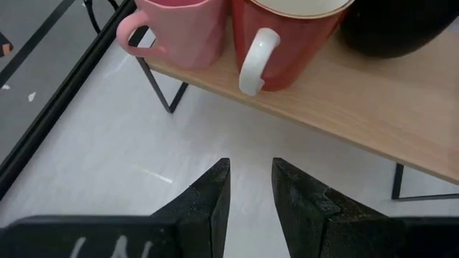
To tow the black mug near column 389, row 27 toward the nearer side edge of the picture, do you pull it right?
=> yes
Would the black mug near column 389, row 27 have to shift left in the image to move horizontally toward the smooth pink ceramic mug near column 185, row 21?
=> yes
